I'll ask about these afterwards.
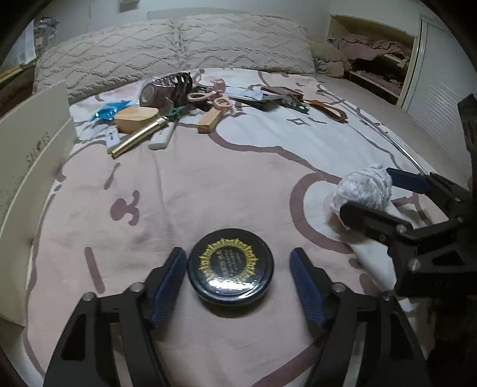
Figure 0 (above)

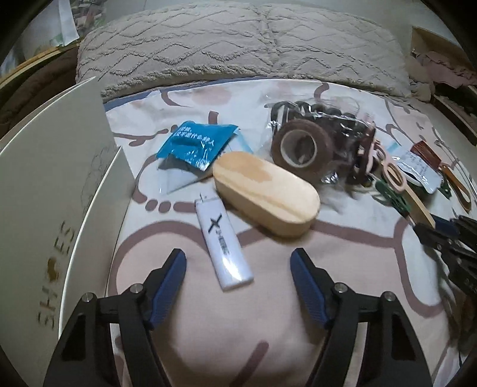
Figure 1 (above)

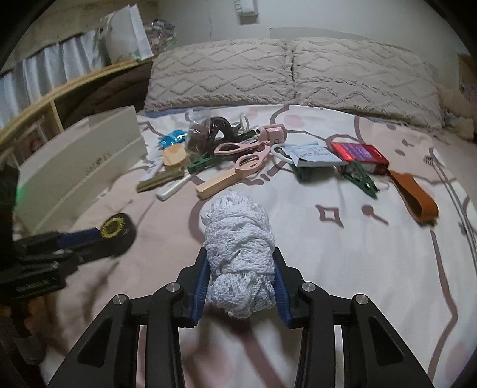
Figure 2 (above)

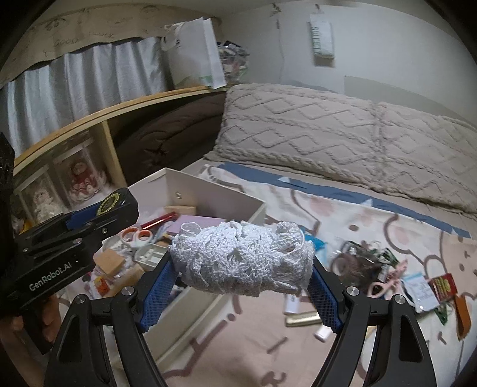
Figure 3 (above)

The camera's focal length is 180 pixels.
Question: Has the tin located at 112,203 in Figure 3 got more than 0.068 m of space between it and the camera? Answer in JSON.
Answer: {"answer": true}

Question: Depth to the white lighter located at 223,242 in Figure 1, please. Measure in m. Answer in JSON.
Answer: {"answer_m": 0.116}

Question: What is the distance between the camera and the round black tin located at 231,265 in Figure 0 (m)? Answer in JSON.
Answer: {"answer_m": 0.092}

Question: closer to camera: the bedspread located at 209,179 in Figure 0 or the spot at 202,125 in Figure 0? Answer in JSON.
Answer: {"answer": "bedspread located at 209,179 in Figure 0"}

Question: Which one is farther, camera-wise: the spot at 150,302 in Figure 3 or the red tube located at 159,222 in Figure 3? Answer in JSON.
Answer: {"answer": "red tube located at 159,222 in Figure 3"}

